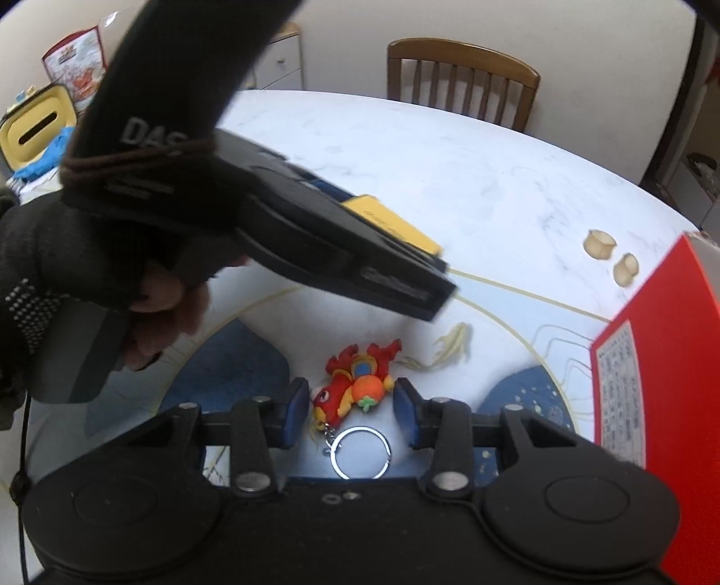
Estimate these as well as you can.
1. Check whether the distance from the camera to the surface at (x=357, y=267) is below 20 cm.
yes
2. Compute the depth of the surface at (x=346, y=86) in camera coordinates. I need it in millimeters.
984
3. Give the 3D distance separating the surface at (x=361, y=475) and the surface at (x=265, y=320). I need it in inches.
4.2
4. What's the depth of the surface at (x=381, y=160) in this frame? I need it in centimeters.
30.9
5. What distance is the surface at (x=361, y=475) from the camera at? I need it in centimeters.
14.8
